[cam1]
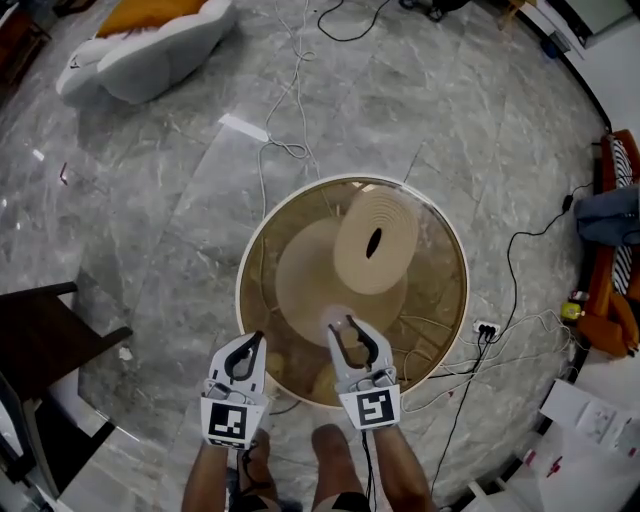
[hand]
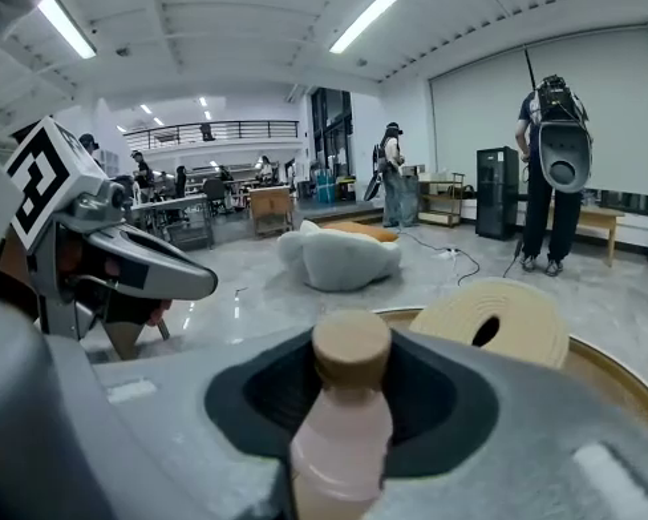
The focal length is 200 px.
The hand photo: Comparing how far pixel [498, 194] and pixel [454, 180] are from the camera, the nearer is pixel [498, 194].
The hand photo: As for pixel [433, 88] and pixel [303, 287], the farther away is pixel [433, 88].
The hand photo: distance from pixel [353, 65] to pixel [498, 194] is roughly 3.52 m
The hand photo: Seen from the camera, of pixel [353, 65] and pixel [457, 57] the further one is pixel [353, 65].
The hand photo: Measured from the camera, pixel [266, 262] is 2.21 m away.
